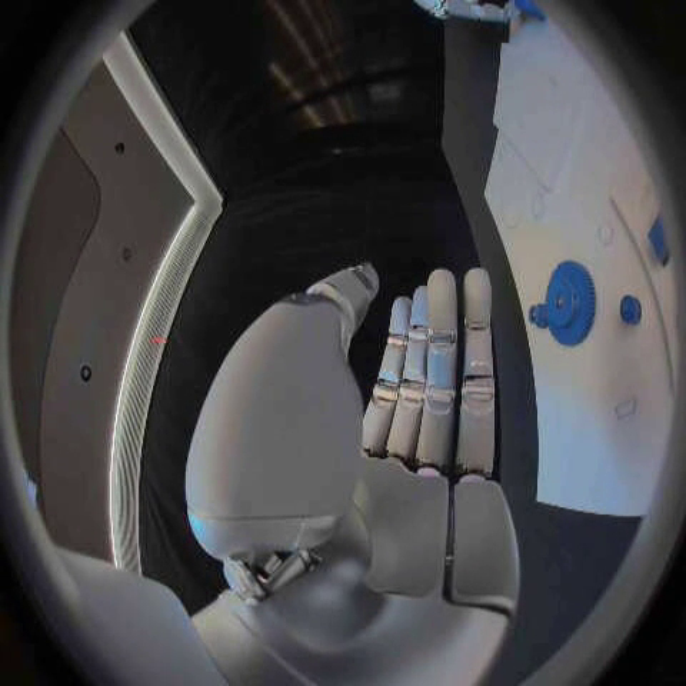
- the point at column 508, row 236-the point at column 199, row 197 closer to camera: point at column 508, row 236
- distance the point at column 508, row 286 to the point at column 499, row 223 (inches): 3
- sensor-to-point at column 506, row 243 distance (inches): 9
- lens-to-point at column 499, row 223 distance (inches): 10
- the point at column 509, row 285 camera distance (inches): 10
